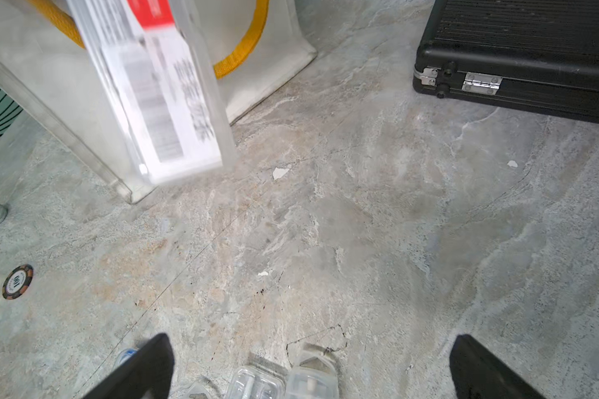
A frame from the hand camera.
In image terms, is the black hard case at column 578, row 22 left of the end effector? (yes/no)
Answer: no
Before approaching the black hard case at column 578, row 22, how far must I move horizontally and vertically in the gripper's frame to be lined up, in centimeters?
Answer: Move the gripper 24.9 centimeters right and 10.5 centimeters up.
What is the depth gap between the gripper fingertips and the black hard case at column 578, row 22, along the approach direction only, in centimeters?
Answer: Close to 23.7 centimeters.
